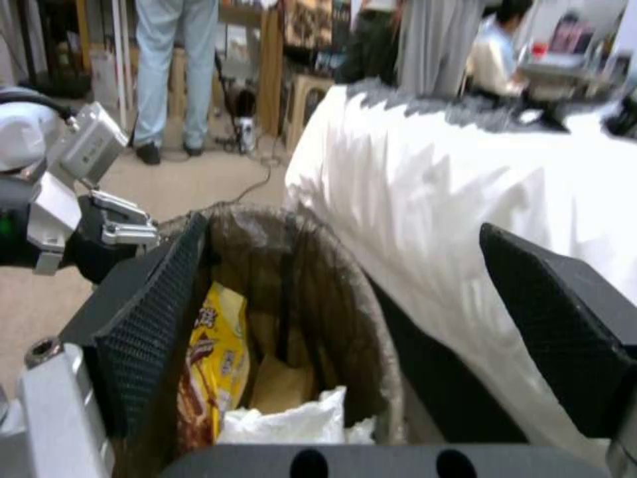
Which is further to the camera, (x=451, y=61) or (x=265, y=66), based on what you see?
(x=265, y=66)

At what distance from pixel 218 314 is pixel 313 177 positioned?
0.52 meters

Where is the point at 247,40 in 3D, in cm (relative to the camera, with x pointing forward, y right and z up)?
(291.4, -66.2, 136.8)

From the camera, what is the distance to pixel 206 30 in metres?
1.67

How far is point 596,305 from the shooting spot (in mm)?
76

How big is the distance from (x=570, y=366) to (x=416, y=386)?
0.58 meters

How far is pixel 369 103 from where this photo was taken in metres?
0.65

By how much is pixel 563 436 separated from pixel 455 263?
0.551 ft

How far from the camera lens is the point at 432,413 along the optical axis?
1.880ft

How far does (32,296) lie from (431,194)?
1058mm

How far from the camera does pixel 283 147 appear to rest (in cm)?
229.9

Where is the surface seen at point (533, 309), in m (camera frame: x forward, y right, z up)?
(0.092, 0.062, -0.015)

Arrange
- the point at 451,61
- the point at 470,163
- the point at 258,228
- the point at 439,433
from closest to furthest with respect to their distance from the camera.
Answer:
1. the point at 258,228
2. the point at 470,163
3. the point at 439,433
4. the point at 451,61

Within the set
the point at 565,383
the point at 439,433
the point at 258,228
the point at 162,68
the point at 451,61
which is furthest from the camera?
the point at 162,68

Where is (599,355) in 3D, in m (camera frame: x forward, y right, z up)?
(0.071, 0.062, -0.019)

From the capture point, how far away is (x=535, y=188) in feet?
1.09

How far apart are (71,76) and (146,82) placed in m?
1.59

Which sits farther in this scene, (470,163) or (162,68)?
(162,68)

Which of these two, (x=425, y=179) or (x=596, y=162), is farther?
(x=425, y=179)

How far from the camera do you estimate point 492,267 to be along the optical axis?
0.11 meters

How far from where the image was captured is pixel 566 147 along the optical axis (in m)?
0.35

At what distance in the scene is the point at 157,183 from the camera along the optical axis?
154.5cm

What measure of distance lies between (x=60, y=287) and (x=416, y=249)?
3.310ft
